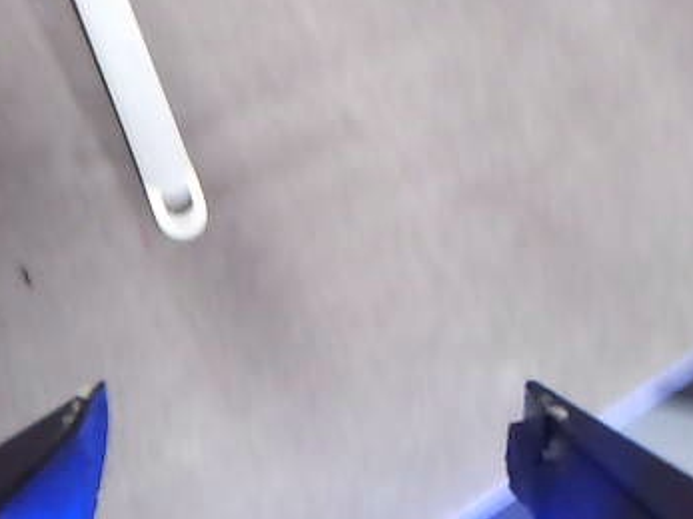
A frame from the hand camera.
Question: Pixel x=6, y=356 is how far from the camera?
Answer: That's 30.7 centimeters.

Question: Could you estimate how far pixel x=198, y=250 is from the camera?
Answer: That's 33.5 centimeters.

Question: Depth estimate for pixel x=312, y=348, please.
Answer: About 33.8 centimeters.

Question: In this picture, how far from the camera is pixel x=320, y=468?
Answer: 11.1 centimeters or so.

Question: depth from camera for pixel x=14, y=132
Answer: It's 32.8 centimeters away.

Question: Checking: how far is pixel x=272, y=116 from my camera right now?
Answer: Its depth is about 35.7 centimeters.

